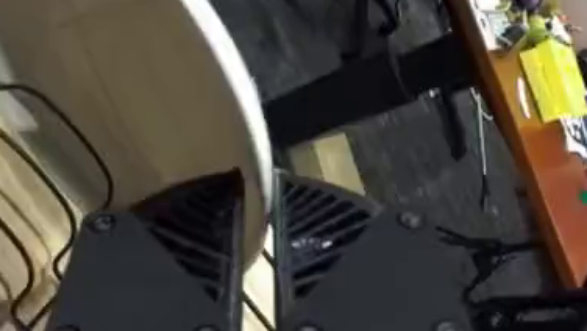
<question>From the camera, how far is the point at (55,85)?</question>
<answer>0.236 meters.</answer>
<question>Let me check the distance from the point at (100,80) to the point at (534,177).</question>
<answer>1.116 meters.</answer>
<question>Can you tell how far the point at (122,161) is from the camera?</question>
<answer>0.237 meters.</answer>
<question>What's the camera's distance to the point at (325,81)?</question>
<answer>1.509 meters.</answer>
<question>Which is further off, the point at (554,174) or the point at (100,80)?</question>
<answer>The point at (554,174).</answer>
